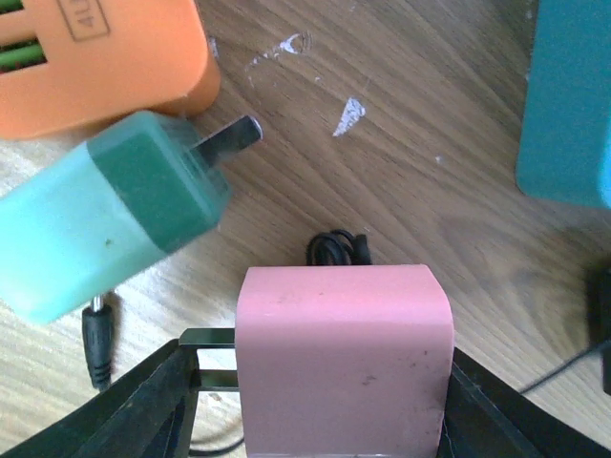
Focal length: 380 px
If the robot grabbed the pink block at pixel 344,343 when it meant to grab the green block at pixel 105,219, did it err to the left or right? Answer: Right.
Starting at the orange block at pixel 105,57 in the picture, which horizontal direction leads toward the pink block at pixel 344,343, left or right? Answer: Right.
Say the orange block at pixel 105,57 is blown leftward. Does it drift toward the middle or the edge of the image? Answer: The edge.
